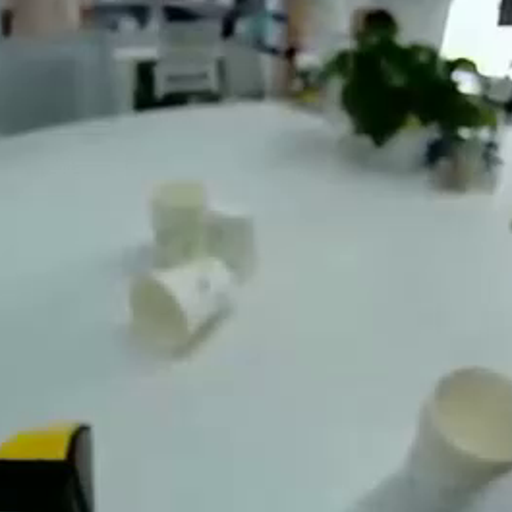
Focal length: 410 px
<question>Give your best guess for how wide the paper cup at (176,304) is. (in inches)</question>
<answer>2.4 inches.</answer>
